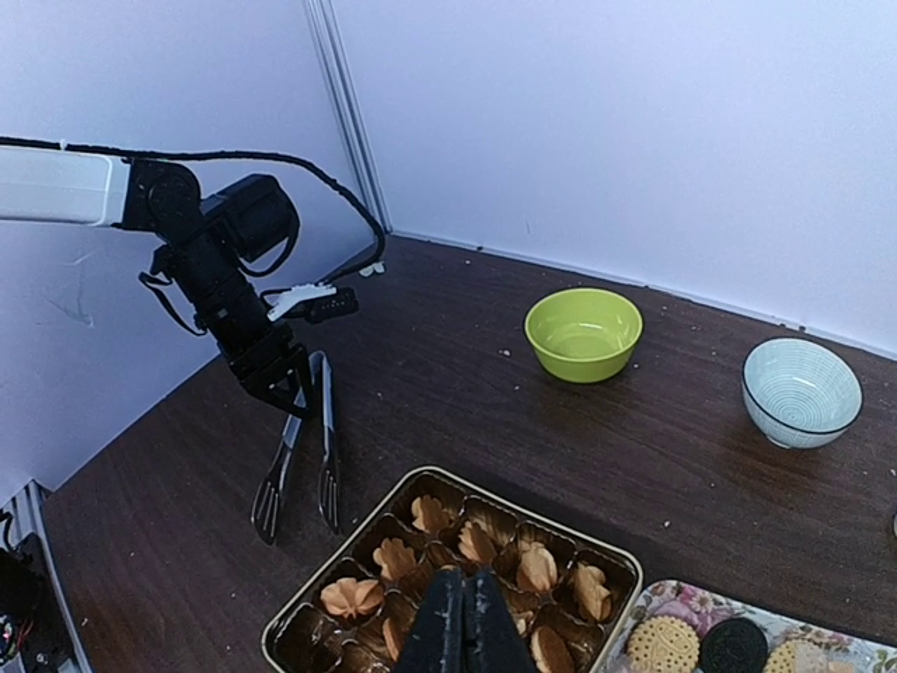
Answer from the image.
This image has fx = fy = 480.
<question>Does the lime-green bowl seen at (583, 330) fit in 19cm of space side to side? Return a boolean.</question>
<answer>True</answer>
